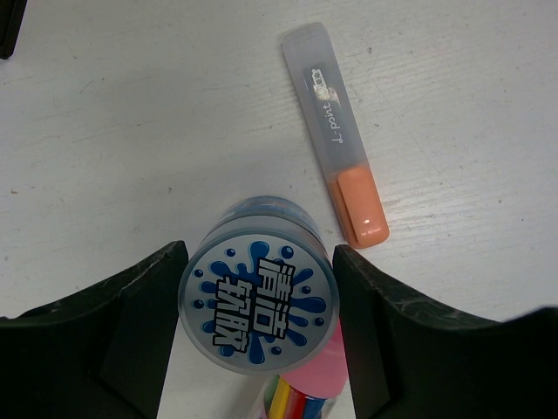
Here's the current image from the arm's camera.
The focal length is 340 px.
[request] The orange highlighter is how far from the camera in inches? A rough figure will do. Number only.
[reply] 7
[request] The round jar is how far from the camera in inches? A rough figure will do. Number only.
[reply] 5
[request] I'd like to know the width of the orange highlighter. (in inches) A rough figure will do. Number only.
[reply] 1
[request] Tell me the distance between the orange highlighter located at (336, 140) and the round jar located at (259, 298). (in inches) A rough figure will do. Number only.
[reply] 4
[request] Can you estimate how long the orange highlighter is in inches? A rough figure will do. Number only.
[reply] 5
